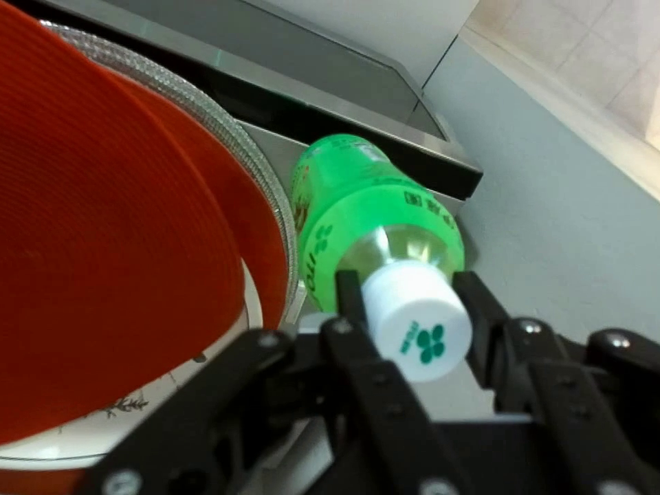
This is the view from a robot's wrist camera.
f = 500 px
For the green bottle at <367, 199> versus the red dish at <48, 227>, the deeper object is the red dish.
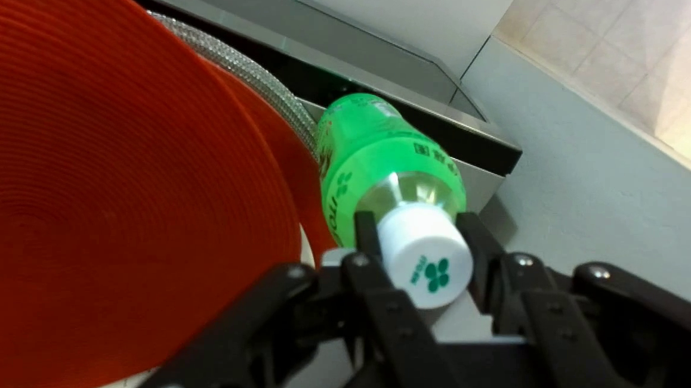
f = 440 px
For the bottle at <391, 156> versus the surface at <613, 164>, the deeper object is the surface at <613, 164>.
